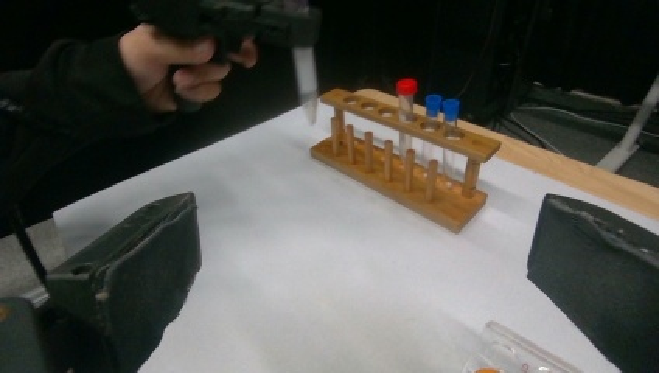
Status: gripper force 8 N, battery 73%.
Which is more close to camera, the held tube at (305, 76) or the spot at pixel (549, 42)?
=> the held tube at (305, 76)
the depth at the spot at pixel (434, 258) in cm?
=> approximately 34.5cm
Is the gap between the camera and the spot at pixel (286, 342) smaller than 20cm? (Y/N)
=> N
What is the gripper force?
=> 8 N
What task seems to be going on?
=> Placing tubes in a rack
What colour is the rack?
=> The rack is a brown wood colour.
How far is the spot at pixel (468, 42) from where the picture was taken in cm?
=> approximately 140.6cm
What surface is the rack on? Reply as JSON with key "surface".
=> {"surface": "white tabletop"}
